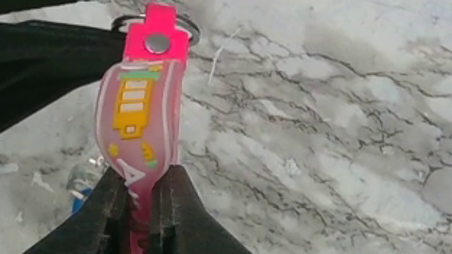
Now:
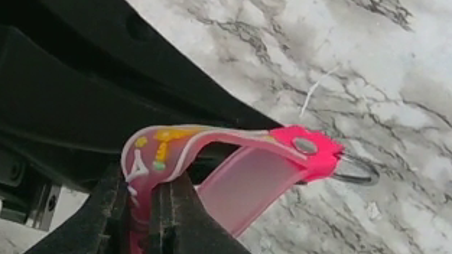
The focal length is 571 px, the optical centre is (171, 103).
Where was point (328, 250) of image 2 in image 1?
[252, 213]
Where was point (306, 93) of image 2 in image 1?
[212, 59]
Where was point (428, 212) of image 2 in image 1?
[344, 160]
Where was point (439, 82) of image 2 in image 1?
[339, 31]
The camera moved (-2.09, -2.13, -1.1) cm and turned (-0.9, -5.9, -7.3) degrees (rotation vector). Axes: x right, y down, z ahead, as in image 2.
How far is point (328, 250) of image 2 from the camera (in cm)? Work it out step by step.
In image 1: (252, 213)
Lens distortion: small
With the camera's turn undone = (252, 213) rotated by (0.9, 5.9, 7.3) degrees = (298, 219)
Shift in y = 219 - 250 = -31 px
Pixels from centre = 219 - 103 = 116 px
Depth = (focal length * move down - pixels from centre * move ahead) / shift = (571 * (-2.13) - 116 * (-1.1)) / (-31) = (-1216.23 - (-127.6)) / (-31) = -1088.63 / (-31) = 35.1 cm
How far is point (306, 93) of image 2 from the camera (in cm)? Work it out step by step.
In image 1: (212, 59)
Lens distortion: small
With the camera's turn undone = (212, 59) rotated by (0.9, 5.9, 7.3) degrees = (278, 59)
Shift in y = 59 - 93 = -34 px
Pixels from centre = 59 - 103 = -44 px
Depth = (focal length * move down - pixels from centre * move ahead) / shift = (571 * (-2.13) - (-44) * (-1.1)) / (-34) = (-1216.23 - 48.4) / (-34) = -1264.63 / (-34) = 37.2 cm
